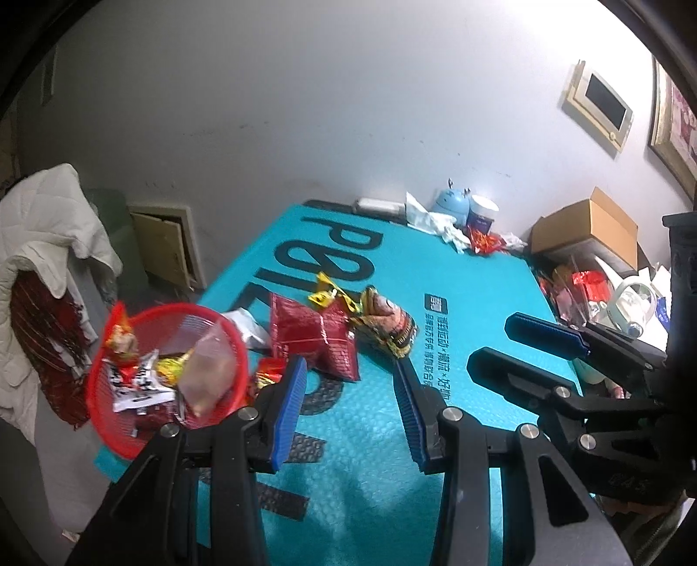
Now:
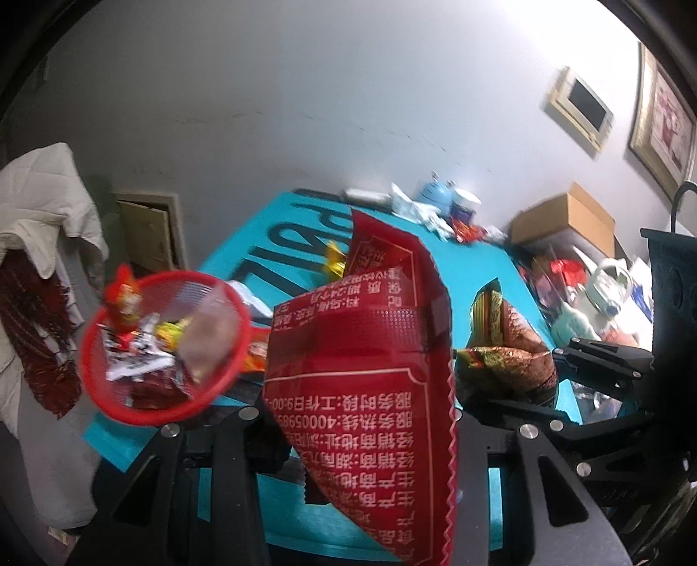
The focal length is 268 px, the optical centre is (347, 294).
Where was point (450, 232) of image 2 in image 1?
[466, 243]
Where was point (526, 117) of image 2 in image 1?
[542, 117]
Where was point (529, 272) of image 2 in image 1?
[549, 283]
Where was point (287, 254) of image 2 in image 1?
[294, 276]
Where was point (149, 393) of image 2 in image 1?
[153, 426]
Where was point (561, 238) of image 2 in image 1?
[583, 247]
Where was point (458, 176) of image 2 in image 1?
[474, 182]
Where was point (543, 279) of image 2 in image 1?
[564, 292]
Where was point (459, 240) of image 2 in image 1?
[476, 252]
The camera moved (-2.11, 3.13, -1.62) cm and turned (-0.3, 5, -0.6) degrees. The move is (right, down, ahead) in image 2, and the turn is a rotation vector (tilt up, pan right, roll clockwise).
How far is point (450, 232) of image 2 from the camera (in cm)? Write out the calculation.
Match in image 1: (466, 243)
Lens distortion: too large to triangulate
Depth by eye ≈ 56.0 cm
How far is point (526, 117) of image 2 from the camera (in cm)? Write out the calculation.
Match in image 1: (542, 117)
Lens distortion: too large to triangulate
Depth by eye ≈ 45.8 cm
